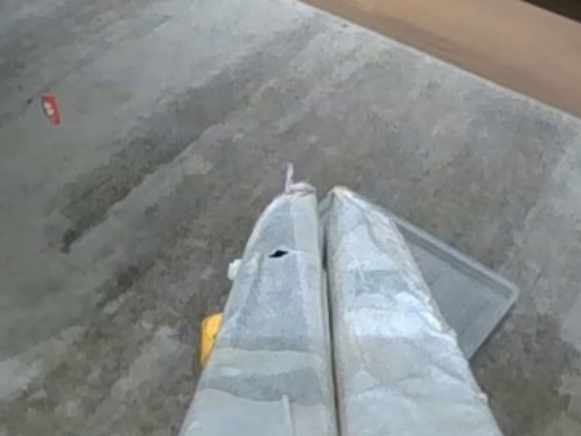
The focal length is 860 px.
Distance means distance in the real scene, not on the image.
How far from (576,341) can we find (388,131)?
0.41 m

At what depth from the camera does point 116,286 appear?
960 millimetres

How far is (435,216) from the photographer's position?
1.13 meters

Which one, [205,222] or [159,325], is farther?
[205,222]

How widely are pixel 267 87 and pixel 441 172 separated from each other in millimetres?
292

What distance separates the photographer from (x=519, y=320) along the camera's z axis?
1015mm

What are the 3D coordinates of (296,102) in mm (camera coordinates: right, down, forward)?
(5, -170, 1280)

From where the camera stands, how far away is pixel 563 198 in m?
1.20

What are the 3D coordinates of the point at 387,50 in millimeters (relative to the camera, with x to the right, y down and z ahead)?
(155, -272, 1426)

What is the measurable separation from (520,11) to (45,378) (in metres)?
1.14

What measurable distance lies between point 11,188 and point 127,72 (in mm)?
307

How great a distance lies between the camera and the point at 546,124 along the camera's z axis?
52.20 inches

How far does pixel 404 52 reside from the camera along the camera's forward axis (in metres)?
1.43

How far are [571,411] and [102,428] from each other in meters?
0.50

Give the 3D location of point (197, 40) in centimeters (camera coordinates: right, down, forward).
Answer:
(-15.2, -28.1, 136.6)

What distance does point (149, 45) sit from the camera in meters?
1.33

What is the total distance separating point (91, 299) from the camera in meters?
0.94

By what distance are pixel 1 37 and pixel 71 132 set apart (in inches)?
10.19

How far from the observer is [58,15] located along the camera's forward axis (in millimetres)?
1369
